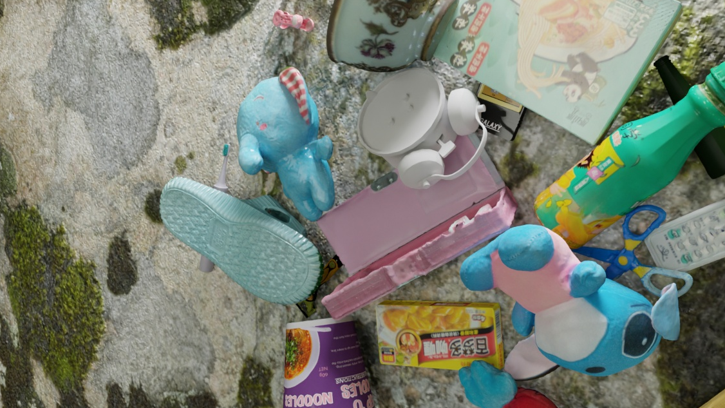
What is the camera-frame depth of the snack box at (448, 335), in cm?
69.5
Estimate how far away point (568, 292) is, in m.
0.53
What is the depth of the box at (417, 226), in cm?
65.4
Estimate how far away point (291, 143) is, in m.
0.66
